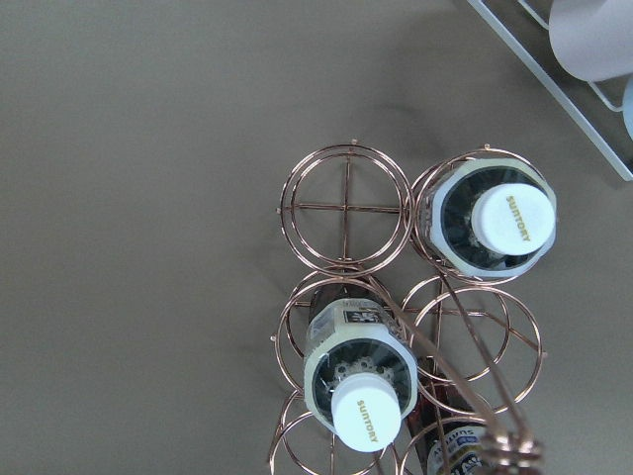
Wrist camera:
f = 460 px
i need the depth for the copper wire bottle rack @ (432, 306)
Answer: Approximately 41.3 cm.
